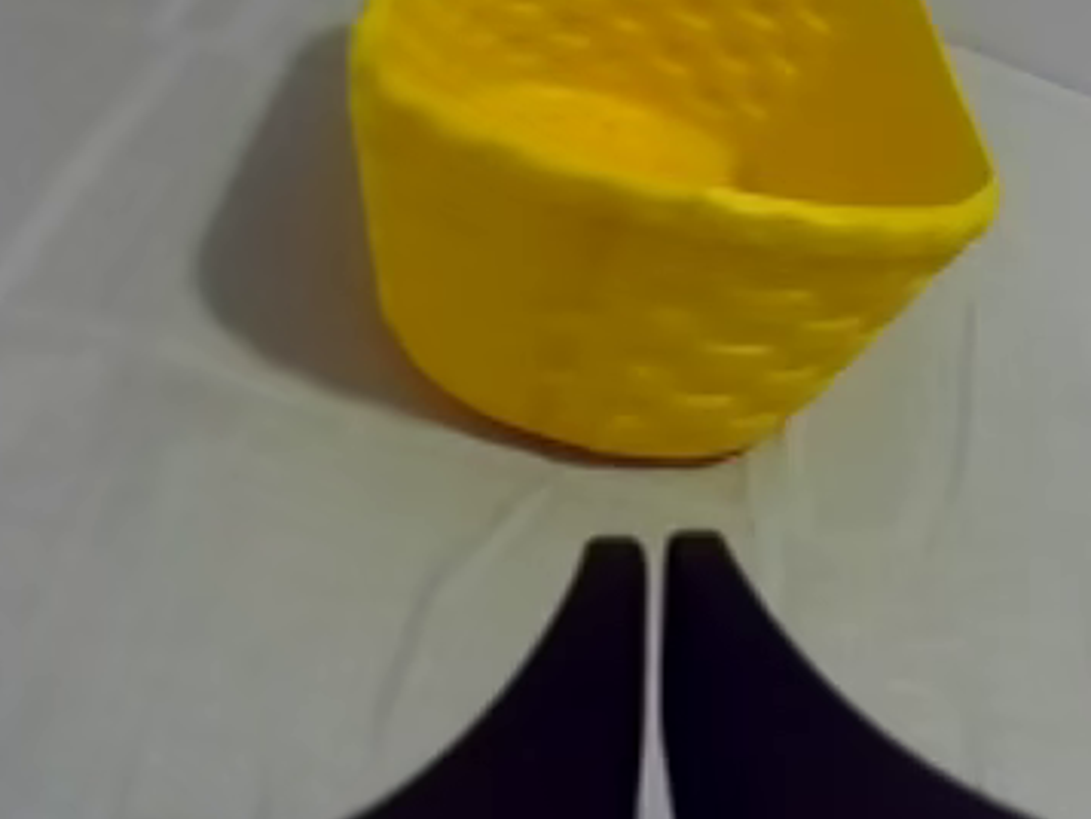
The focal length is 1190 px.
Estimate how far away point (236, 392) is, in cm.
36.2
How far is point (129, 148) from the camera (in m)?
0.430
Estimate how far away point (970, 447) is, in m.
0.435
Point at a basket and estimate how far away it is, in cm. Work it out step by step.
Position in the image: (741, 258)
Opposite edges: (357, 33), (918, 289)
Span in the image = √((918 - 357)² + (289 - 33)²) = 617 px
Real span ≈ 17.3 cm
Depth = focal length · real span / span in the image = 1190 · 17.3 / 617 = 33.4 cm
